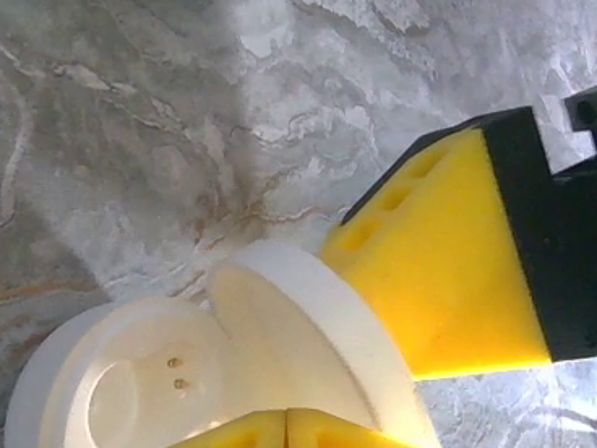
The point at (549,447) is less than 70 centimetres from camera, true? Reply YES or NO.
YES

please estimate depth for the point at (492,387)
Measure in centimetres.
The depth is 24.1 centimetres.

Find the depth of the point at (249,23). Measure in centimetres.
Its depth is about 14.8 centimetres.

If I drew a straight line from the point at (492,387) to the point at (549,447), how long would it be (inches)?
Roughly 2.6 inches in a straight line.

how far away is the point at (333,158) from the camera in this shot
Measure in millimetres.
I'd say 172 millimetres.

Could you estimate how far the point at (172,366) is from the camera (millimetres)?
Maybe 112 millimetres.

